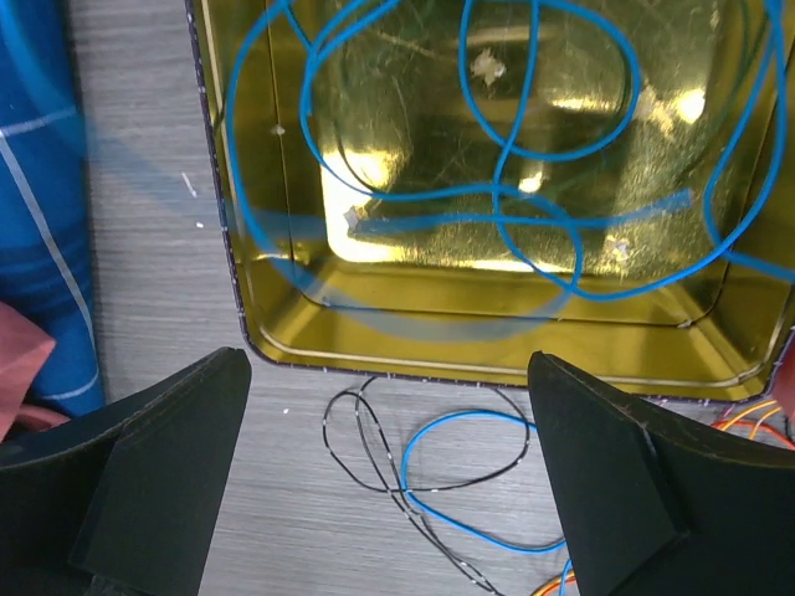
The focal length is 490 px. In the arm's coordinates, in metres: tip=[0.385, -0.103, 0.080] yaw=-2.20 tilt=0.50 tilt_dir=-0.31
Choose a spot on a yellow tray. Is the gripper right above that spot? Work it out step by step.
Yellow tray: pixel (440, 297)
Going straight down, the gripper lands at: (412, 291)
Error right in the image ≈ 0.011 m
Error up in the image ≈ -0.002 m
Image right, in the arm's axes = (cos(yaw), sin(yaw)) = (cos(-2.20), sin(-2.20)) = (-0.589, -0.808)
Image up, in the arm's axes = (-sin(yaw), cos(yaw)) = (0.808, -0.589)
Move = error right × image right + error up × image up = 0.011 × (-0.589, -0.808) + (-0.002) × (0.808, -0.589) = (-0.008, -0.008) m
Goal = tip + move = (0.385, -0.103) + (-0.008, -0.008) = (0.377, -0.111) m
Distance to move = √((-0.008)² + (-0.008)²) = 0.011 m
Lined up (within 0.02 m)? 0.011 < 0.02, so yes
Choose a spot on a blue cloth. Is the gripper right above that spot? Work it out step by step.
Blue cloth: pixel (45, 257)
Going straight down, the gripper lands at: (412, 291)
Error right in the image ≈ -0.153 m
Error up in the image ≈ 0.013 m
Image right, in the arm's axes = (cos(yaw), sin(yaw)) = (cos(-2.20), sin(-2.20)) = (-0.589, -0.808)
Image up, in the arm's axes = (-sin(yaw), cos(yaw)) = (0.808, -0.589)
Move = error right × image right + error up × image up = -0.153 × (-0.589, -0.808) + 0.013 × (0.808, -0.589) = (0.101, 0.116) m
Goal = tip + move = (0.385, -0.103) + (0.101, 0.116) = (0.486, 0.013) m
Distance to move = √(0.101² + 0.116²) = 0.154 m
Lined up (within 0.02 m)? 0.154 ≥ 0.02, so no
